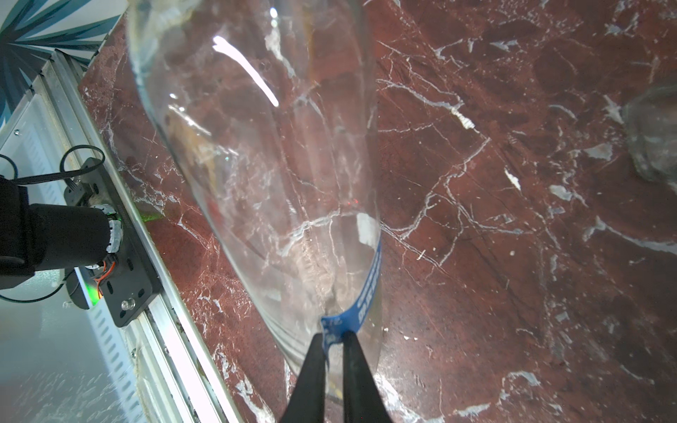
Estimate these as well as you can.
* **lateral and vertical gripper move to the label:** right 0.6 centimetres; up 1.3 centimetres
